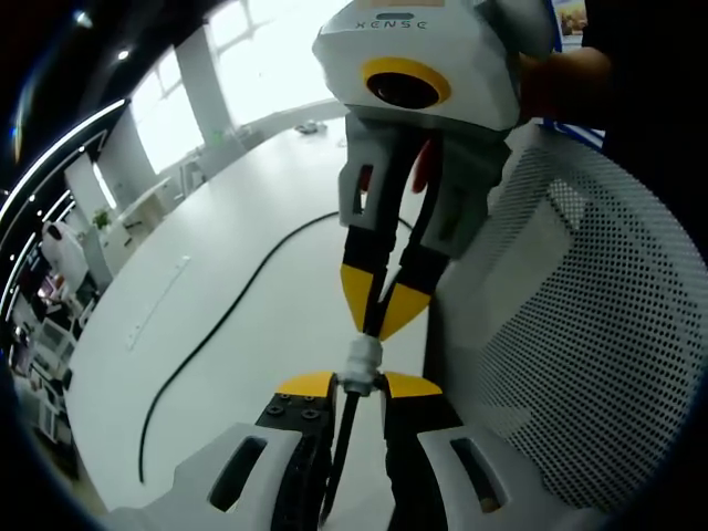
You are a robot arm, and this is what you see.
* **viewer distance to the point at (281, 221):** 50.8 centimeters.
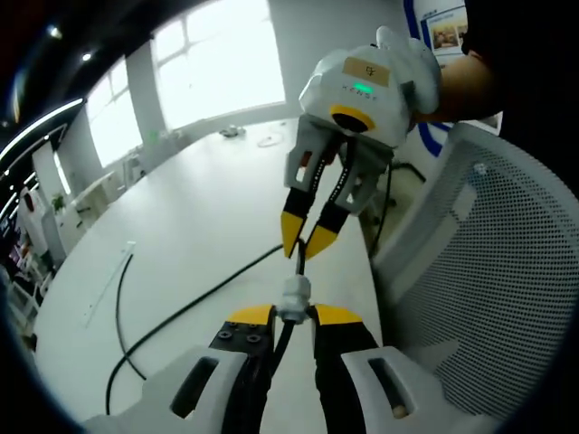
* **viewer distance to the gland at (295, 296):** 11.4 centimeters.
